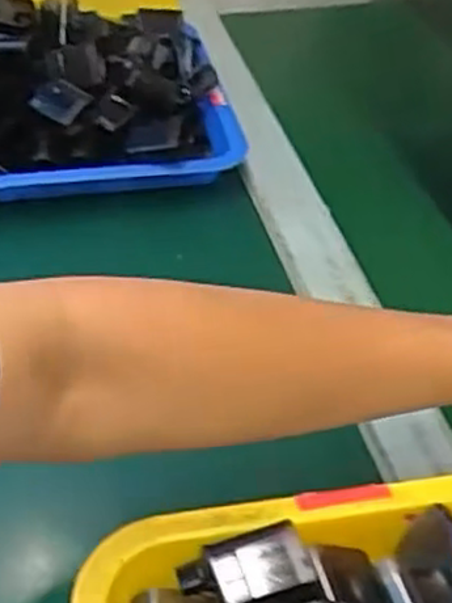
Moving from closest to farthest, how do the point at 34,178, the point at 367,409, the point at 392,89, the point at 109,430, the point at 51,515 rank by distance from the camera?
the point at 109,430
the point at 367,409
the point at 51,515
the point at 34,178
the point at 392,89

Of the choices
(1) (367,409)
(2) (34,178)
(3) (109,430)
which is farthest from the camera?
(2) (34,178)

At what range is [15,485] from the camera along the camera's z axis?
480 millimetres

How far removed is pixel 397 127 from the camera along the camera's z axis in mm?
1300

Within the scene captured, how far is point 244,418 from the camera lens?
410 mm

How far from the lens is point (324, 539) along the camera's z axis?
41.3 centimetres

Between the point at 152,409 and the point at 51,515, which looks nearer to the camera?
the point at 152,409

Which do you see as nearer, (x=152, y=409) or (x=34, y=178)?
(x=152, y=409)

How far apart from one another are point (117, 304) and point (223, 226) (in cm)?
35.6

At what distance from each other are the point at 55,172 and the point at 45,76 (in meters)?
0.093

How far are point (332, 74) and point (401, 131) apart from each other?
160 millimetres

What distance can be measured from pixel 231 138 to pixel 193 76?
3.21 inches

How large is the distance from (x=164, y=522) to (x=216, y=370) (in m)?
0.075

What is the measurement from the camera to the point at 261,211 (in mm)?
687

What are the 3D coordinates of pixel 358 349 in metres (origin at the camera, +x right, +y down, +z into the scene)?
(0.061, 0.022, 0.420)

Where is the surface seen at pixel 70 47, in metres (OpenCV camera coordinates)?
(-0.124, -0.201, 0.711)

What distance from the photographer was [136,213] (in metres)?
0.707

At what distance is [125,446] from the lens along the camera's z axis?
0.391 metres

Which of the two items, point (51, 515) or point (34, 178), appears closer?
point (51, 515)

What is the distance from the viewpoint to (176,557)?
394mm

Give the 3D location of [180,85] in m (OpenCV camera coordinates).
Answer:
(-0.039, -0.177, 0.742)

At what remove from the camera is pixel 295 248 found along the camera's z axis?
27.54 inches

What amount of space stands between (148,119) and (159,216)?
76mm
